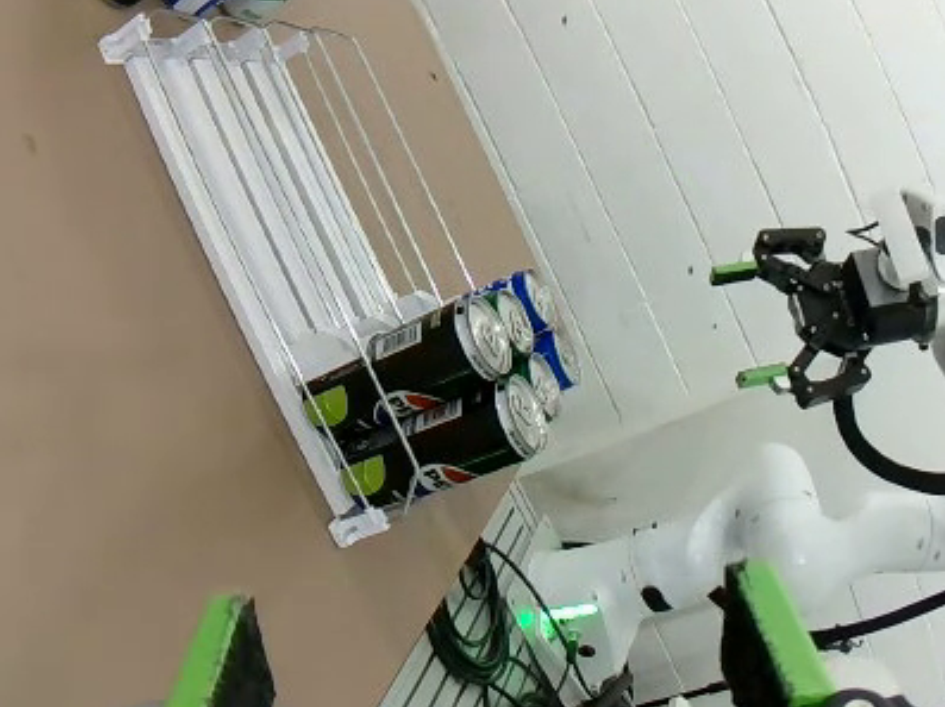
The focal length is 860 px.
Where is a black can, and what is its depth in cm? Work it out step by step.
Location: (486, 432)
Edges: (344, 487), (540, 408)
Span in pixels = √((540 - 344)² + (487 - 408)²) = 211 px
Physical span ≈ 14.2 cm
Depth = focal length × physical span / span in pixels = 860 × 14.2 / 211 = 57.9 cm
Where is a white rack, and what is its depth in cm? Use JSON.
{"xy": [296, 265], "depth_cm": 62.8}
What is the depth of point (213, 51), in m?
0.613
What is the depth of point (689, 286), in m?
2.125
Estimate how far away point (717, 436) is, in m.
2.229
